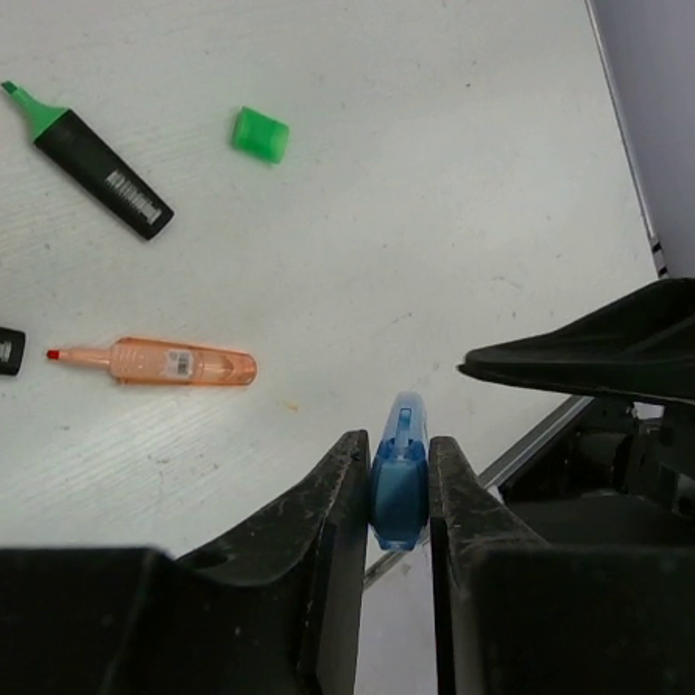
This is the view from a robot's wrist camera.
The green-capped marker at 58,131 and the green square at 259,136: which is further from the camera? The more distant is the green square.
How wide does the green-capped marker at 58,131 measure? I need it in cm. Probably around 2.4 centimetres.
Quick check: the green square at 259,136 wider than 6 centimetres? no
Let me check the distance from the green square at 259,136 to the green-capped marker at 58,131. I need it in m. Around 0.114 metres, point to point.
